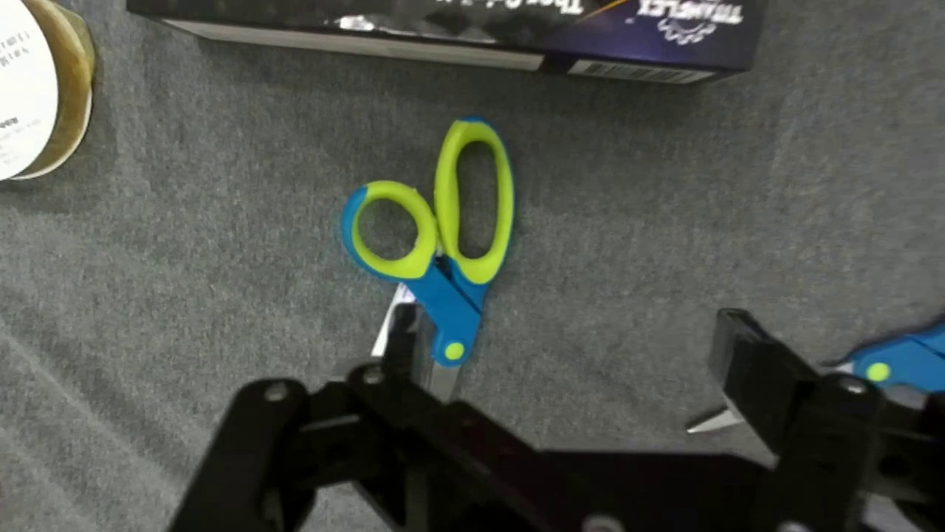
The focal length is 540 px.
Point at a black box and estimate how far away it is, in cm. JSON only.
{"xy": [443, 29], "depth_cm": 20.2}
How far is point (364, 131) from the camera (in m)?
0.269
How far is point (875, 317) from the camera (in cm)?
27.4
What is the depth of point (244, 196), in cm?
28.0
